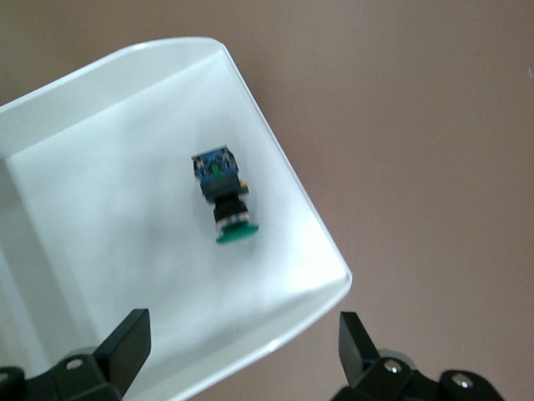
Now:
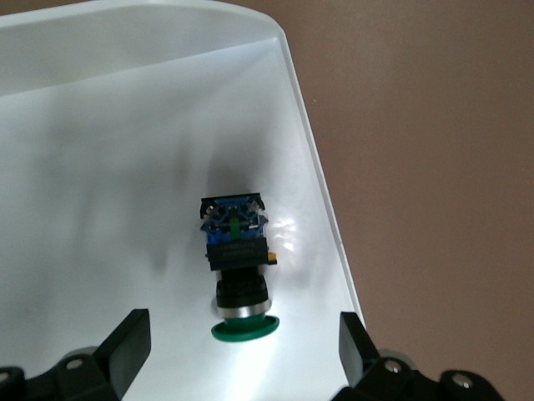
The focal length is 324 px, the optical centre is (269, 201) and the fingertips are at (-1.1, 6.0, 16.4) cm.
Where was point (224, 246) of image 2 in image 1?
[210, 182]
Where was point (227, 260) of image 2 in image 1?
[214, 190]
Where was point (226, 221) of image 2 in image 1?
[209, 168]
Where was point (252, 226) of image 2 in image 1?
[226, 167]
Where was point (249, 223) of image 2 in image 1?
[224, 165]
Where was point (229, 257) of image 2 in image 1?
[215, 188]
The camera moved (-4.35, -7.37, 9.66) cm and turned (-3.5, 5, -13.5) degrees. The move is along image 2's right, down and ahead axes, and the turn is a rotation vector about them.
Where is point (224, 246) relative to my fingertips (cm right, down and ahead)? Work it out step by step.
Match in image 1: (210, 182)
Lens distortion: small
With the camera's turn undone = (210, 182) rotated by (3.5, -5, 13.5) degrees = (189, 145)
Parallax in y = 145 − 246 = -101 px
Pixels from centre = 145 − 201 = -56 px
Depth = (focal length × move down − pixels from centre × move ahead) ÷ parallax = (324 × (-7.37) − (-56) × 9.66) ÷ (-101) = (-2387.88 − (-540.96)) ÷ (-101) = -1846.92 ÷ (-101) = 18.3 cm
Right of the camera = (x − centre x) × depth ÷ focal length = (224 − 269) × 18.3 ÷ 324 = -2.5 cm
Down from the camera = (y − centre y) × depth ÷ focal length = (246 − 201) × 18.3 ÷ 324 = 2.5 cm
Offset = (right, down, depth) − fingertips = (-2.5, 2.5, 18.3) − (-1.1, 6.0, 16.4) = (-1.4, -3.5, 1.9) cm
Between the fingers? no
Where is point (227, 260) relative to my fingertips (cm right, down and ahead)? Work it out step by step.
Match in image 1: (214, 190)
Lens distortion: small
With the camera's turn undone = (214, 190) rotated by (3.5, -5, 13.5) degrees = (191, 154)
Parallax in y = 154 − 260 = -106 px
Pixels from centre = 154 − 201 = -47 px
Depth = (focal length × move down − pixels from centre × move ahead) ÷ parallax = (324 × (-7.37) − (-47) × 9.66) ÷ (-106) = (-2387.88 − (-454.02)) ÷ (-106) = -1933.86 ÷ (-106) = 18.2 cm
Right of the camera = (x − centre x) × depth ÷ focal length = (227 − 269) × 18.2 ÷ 324 = -2.4 cm
Down from the camera = (y − centre y) × depth ÷ focal length = (260 − 201) × 18.2 ÷ 324 = 3.3 cm
Offset = (right, down, depth) − fingertips = (-2.4, 3.3, 18.2) − (-1.1, 6.0, 16.4) = (-1.3, -2.7, 1.8) cm
Between the fingers? no
